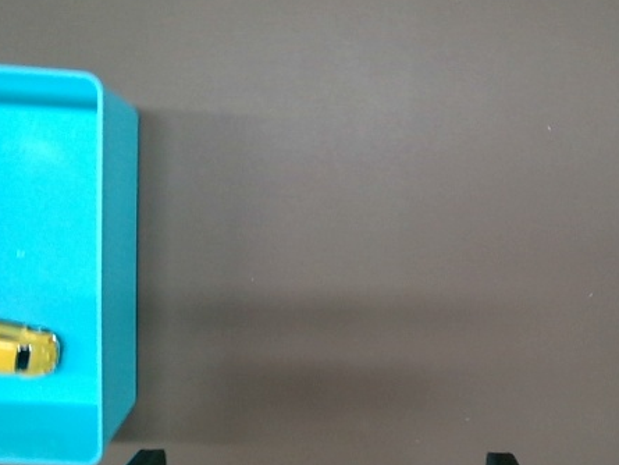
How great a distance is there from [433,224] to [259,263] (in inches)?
6.99

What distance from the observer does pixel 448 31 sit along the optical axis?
513 millimetres

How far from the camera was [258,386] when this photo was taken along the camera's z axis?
1.825 feet

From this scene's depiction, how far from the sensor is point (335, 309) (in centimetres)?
54.4

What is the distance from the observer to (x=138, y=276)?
21.72 inches

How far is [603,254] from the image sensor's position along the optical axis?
0.524 metres

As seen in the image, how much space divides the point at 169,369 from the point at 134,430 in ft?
0.251

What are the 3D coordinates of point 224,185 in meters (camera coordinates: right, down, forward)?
(-0.081, -0.045, 0.538)

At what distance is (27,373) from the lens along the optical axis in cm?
53.4

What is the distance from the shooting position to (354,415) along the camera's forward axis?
0.554m

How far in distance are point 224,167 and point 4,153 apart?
0.687 feet

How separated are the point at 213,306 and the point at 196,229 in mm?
80

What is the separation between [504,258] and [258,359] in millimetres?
271

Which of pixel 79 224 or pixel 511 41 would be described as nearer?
pixel 511 41

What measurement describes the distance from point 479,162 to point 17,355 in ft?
1.567

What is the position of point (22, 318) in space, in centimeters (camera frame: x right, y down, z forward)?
(-28.4, 8.6, 56.1)

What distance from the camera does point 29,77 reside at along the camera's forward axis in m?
0.460

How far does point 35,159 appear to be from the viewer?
54.7 cm

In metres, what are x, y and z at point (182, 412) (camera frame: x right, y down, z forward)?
(-0.130, 0.187, 0.563)

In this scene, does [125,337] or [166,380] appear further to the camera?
[166,380]
